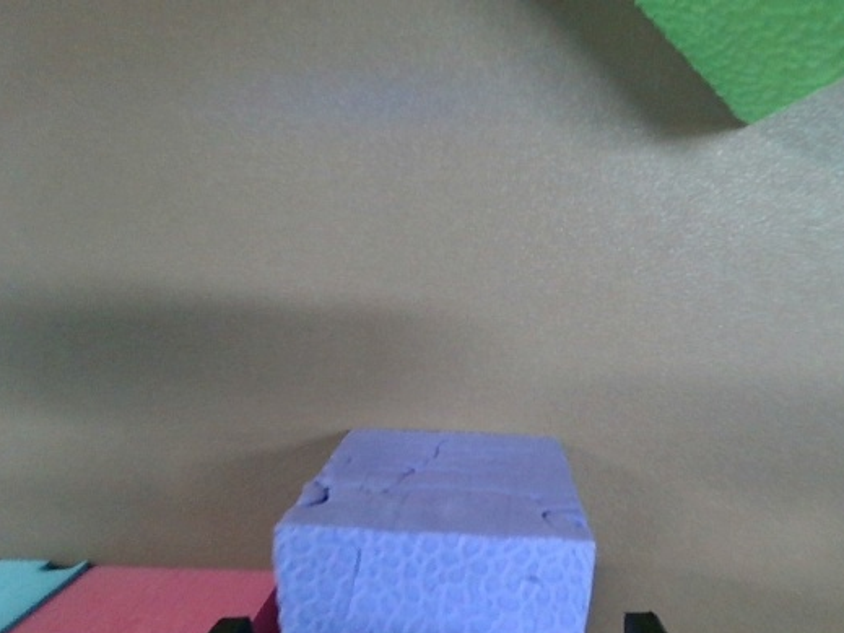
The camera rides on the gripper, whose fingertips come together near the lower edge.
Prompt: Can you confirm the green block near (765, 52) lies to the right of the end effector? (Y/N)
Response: Y

